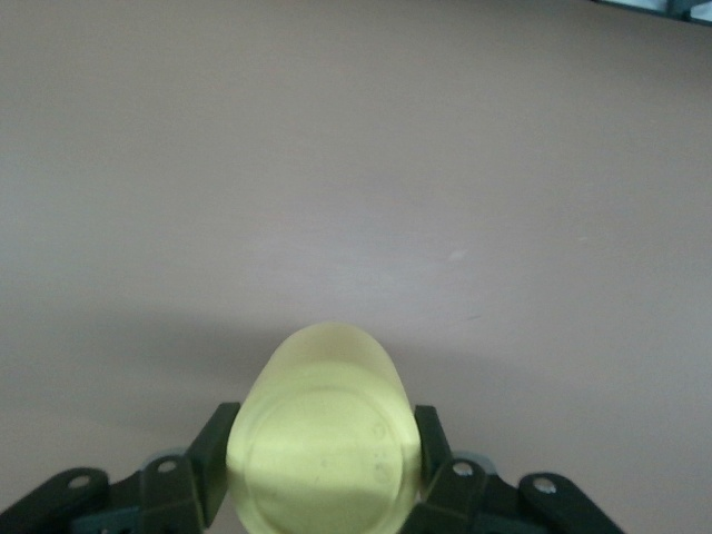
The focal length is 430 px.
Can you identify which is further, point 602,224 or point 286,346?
point 602,224

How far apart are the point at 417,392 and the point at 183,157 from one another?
0.23m

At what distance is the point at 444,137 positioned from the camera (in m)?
0.31

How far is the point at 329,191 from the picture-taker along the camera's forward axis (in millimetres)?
300

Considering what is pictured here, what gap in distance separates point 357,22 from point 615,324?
0.933 ft

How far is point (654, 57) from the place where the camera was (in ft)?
1.05

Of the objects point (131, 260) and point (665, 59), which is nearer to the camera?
point (131, 260)

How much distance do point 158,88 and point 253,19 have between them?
0.278 feet

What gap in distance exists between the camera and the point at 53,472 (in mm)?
275

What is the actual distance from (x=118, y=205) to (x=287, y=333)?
0.15 m

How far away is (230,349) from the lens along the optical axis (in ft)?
0.94

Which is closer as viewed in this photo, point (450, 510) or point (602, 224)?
point (450, 510)

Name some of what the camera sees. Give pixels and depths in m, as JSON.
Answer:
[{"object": "yellow cup", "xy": [324, 427], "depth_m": 0.117}]

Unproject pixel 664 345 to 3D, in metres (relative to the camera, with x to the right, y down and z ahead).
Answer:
(0.214, 0.054, 0.298)

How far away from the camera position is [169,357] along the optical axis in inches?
11.21

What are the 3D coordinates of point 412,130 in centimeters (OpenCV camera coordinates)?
(3.8, -9.9, 30.7)

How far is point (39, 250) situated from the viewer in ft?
0.95

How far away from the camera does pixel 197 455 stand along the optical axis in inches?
4.80
